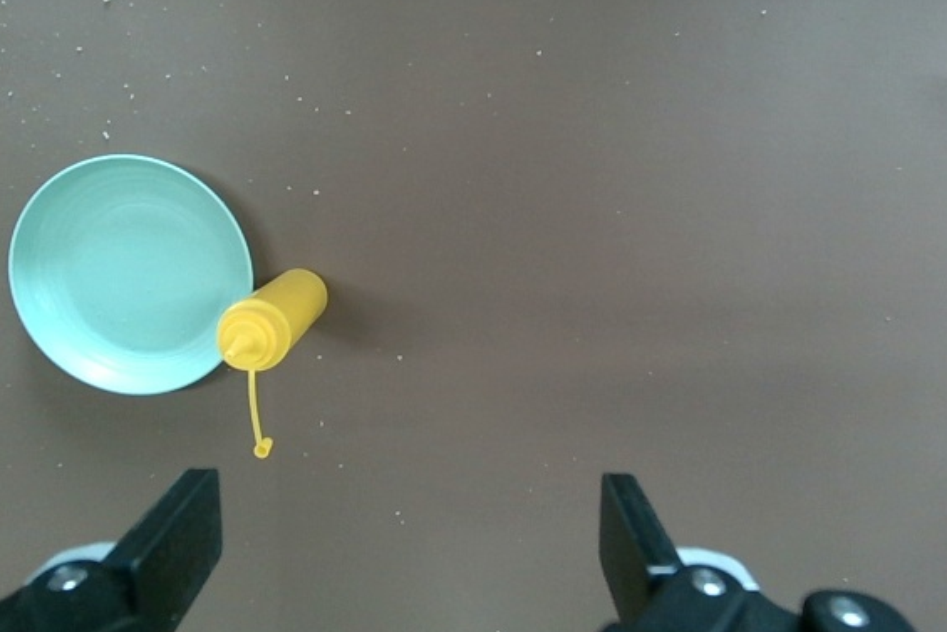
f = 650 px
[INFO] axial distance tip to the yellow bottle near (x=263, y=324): 0.244 metres
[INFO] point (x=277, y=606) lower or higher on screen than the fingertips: Lower
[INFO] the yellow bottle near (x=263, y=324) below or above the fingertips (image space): Above
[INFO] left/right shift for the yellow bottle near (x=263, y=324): Left 0.110 metres
